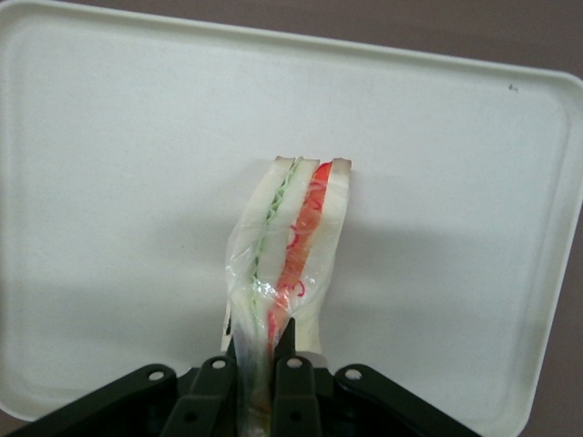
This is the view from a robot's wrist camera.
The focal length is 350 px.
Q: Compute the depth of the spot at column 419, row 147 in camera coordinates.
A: 229 millimetres or so.
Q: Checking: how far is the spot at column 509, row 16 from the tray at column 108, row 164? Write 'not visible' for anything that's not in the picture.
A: I get 270 millimetres.
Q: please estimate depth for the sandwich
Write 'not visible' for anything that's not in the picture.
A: Estimated at 162 millimetres.
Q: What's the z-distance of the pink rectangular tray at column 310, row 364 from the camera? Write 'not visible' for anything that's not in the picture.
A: not visible
